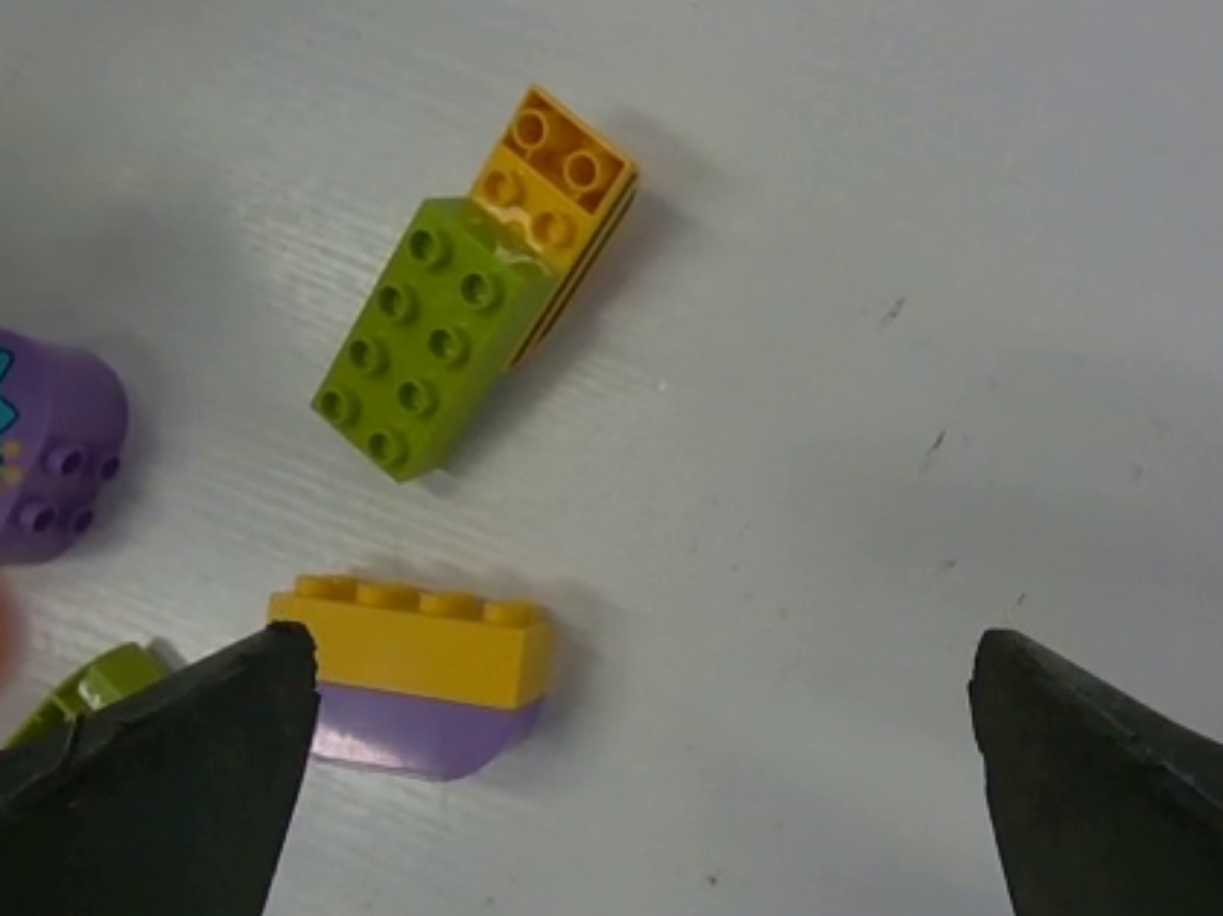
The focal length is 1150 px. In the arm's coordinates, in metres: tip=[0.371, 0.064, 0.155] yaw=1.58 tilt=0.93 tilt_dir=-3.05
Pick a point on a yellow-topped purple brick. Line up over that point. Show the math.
Yellow-topped purple brick: at (415, 669)
Spot straight below the gripper: (729, 613)
Gap right in the image ≈ -0.071 m
Gap up in the image ≈ -0.012 m
Image right, in the arm's axes = (cos(yaw), sin(yaw)) = (cos(1.58), sin(1.58)) = (-0.009, 1.000)
Image up, in the arm's axes = (-sin(yaw), cos(yaw)) = (-1.000, -0.009)
Move = gap right × image right + gap up × image up = -0.071 × (-0.009, 1.000) + (-0.012) × (-1.000, -0.009) = (0.013, -0.071) m
New position = tip + move = (0.371, 0.064) + (0.013, -0.071) = (0.384, -0.007) m
Length of the move = √(0.013² + (-0.071)²) = 0.072 m
Lined up before the move (within 0.02 m)? 0.072 ≥ 0.02, so no
